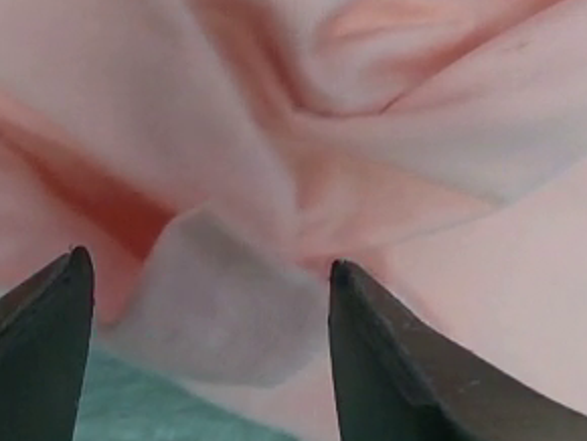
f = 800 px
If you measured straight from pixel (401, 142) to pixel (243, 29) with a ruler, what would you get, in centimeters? 5.2
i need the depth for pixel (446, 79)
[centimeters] 21.2
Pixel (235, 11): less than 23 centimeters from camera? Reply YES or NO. YES
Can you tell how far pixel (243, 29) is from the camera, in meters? 0.184
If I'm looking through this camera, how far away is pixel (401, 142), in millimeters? 208
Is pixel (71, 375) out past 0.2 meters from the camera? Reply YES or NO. NO
